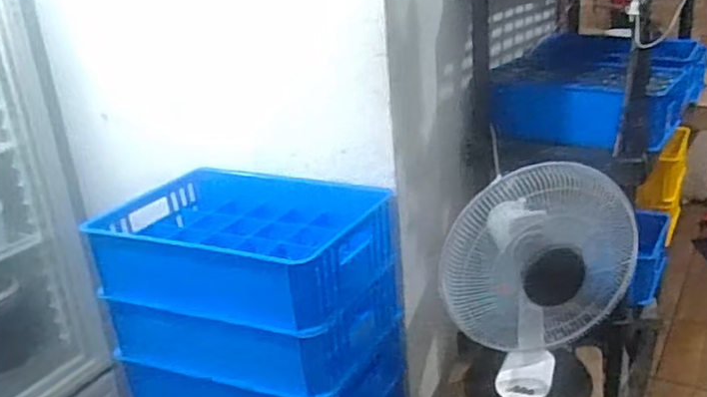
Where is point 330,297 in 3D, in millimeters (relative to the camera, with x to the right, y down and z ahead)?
(-35, 175, 1276)

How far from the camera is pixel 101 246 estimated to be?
56.28 inches

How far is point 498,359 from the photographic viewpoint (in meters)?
1.69

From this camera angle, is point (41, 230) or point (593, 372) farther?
point (41, 230)

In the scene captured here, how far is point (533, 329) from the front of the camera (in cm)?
166.6

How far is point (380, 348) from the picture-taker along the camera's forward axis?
146.6 cm

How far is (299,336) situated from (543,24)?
5.246ft

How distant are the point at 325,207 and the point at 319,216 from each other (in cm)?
3.2

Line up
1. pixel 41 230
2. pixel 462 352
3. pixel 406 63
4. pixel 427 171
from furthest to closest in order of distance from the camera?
pixel 41 230 → pixel 462 352 → pixel 427 171 → pixel 406 63

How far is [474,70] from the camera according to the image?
1.78 metres

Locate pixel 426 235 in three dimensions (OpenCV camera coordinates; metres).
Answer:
(0.175, 0.087, 1.632)

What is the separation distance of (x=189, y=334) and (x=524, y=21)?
1464mm

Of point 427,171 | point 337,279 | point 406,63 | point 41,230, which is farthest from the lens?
point 41,230

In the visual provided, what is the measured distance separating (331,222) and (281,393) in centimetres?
35.1

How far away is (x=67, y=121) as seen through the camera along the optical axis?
2.03 m

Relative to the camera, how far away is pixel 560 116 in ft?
5.57

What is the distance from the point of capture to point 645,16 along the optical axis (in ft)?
4.68

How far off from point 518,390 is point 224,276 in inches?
28.41

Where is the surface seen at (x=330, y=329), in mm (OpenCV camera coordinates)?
(-35, 233, 1281)

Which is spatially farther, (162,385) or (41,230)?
(41,230)

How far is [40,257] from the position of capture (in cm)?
207.4

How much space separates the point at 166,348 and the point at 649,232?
1.41 metres

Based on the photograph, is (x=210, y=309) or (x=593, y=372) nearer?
(x=210, y=309)
